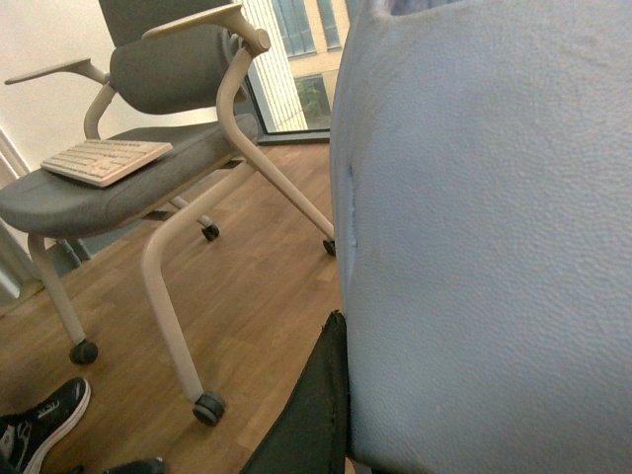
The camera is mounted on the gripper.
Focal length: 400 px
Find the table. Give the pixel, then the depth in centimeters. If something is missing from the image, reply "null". null
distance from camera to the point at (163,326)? 67 centimeters
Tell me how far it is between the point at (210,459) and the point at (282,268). 51 centimeters
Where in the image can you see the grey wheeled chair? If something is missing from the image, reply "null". (148,168)
